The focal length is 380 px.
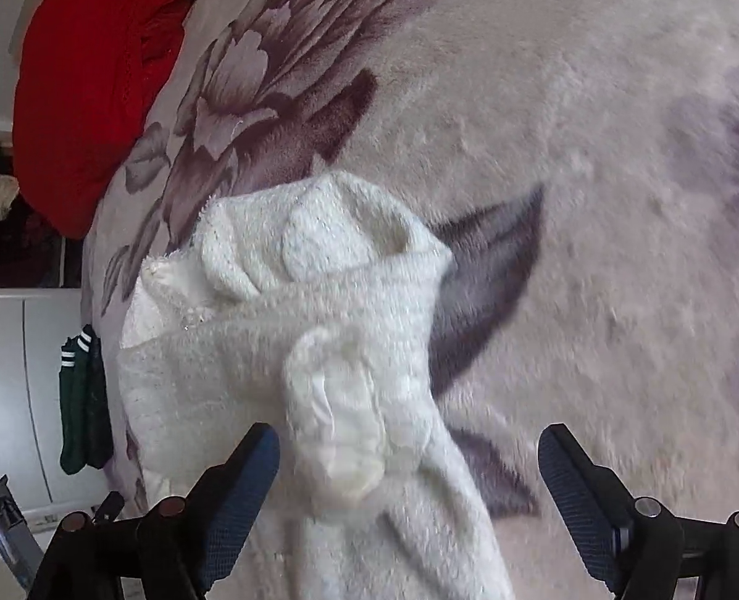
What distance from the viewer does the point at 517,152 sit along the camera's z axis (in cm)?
19.9

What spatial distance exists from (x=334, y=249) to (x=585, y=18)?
231mm

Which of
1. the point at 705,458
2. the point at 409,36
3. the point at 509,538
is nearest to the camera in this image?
the point at 705,458

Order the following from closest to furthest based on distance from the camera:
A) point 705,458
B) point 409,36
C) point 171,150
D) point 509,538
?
point 705,458 < point 509,538 < point 409,36 < point 171,150

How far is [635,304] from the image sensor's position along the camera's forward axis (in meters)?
0.158

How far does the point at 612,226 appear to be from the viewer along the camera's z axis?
16.6 centimetres

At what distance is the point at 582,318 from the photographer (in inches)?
6.94

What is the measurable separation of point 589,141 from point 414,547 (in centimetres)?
26.9

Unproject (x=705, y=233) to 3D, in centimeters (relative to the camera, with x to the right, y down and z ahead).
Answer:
(16.5, -3.8, 13.3)

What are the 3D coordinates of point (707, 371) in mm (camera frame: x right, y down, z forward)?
(166, 33, 131)

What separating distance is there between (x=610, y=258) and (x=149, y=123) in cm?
77.5

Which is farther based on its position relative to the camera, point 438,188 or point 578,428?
point 438,188

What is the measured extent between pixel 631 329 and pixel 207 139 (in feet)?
1.600

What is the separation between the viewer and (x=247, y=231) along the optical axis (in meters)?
0.287

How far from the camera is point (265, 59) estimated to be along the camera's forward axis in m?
0.367

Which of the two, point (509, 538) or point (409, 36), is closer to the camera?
point (509, 538)

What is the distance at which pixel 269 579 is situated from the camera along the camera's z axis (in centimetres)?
29.5

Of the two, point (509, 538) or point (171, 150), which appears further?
point (171, 150)

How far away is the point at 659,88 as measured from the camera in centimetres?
14.4

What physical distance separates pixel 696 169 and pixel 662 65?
70 millimetres

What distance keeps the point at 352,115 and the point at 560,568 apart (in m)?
0.352

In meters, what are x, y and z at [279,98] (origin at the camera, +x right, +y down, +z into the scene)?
(-0.094, -0.204, 0.341)

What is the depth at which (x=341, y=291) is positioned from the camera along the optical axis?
0.214 metres
